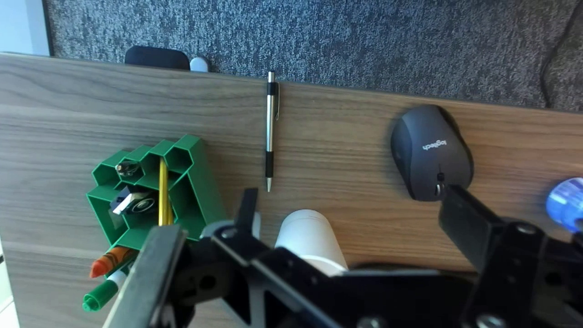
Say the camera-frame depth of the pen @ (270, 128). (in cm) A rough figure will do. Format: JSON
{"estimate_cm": 34}
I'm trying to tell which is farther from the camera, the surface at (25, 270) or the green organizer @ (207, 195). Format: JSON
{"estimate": "surface at (25, 270)"}
